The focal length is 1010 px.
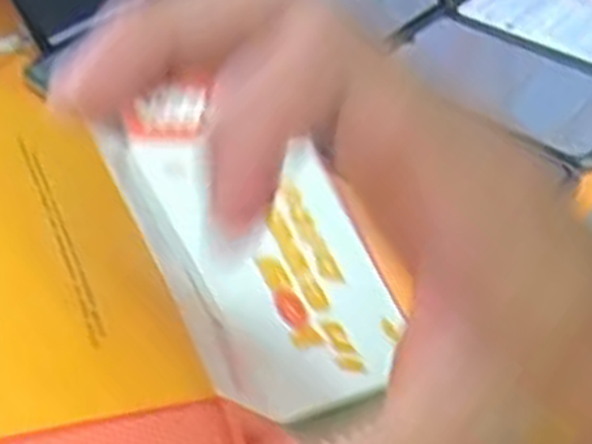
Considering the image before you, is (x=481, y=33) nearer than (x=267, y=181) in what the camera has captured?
No

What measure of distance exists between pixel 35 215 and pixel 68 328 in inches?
1.13

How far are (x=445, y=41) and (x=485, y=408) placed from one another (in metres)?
0.48

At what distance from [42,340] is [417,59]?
45.4 centimetres

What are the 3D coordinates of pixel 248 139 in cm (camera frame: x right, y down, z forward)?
(-0.9, -1.5, 18.7)

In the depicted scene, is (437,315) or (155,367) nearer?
(437,315)

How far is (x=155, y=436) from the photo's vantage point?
24.7 centimetres

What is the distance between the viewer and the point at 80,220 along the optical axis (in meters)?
0.26

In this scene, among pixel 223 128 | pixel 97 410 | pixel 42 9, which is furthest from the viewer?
pixel 42 9

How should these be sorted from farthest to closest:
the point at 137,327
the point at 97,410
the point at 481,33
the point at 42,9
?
the point at 42,9 → the point at 481,33 → the point at 137,327 → the point at 97,410

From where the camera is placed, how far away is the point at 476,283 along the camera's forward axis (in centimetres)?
18.9

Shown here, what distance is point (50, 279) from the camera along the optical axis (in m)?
0.24

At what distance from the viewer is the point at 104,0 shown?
0.73 meters

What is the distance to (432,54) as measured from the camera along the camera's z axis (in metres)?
0.63

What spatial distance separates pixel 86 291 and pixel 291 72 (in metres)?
0.09

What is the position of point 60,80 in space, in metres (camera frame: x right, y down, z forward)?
(-0.045, -0.027, 0.196)

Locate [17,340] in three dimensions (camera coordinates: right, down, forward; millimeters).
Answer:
(-59, 25, 221)

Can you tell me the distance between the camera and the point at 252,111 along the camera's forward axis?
0.19 meters

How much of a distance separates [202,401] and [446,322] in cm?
9.9

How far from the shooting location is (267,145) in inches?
7.37

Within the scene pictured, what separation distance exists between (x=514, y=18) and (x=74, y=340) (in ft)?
1.61

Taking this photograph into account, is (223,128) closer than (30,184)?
Yes

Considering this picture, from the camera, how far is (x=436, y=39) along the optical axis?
64.8cm
